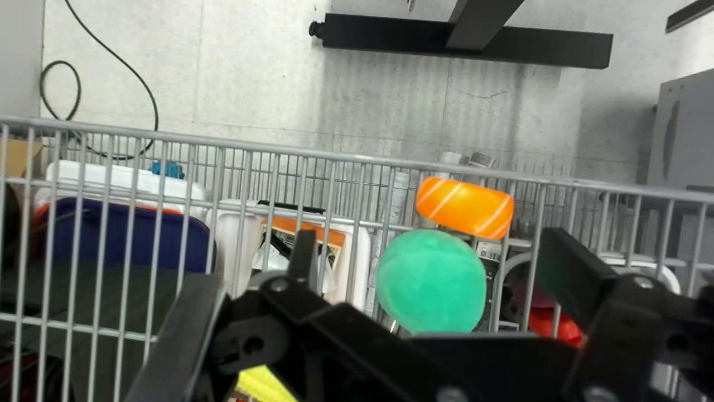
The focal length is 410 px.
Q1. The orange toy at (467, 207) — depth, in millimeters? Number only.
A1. 239

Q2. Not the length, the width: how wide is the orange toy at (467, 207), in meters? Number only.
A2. 0.028

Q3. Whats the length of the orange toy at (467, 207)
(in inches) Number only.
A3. 2.3

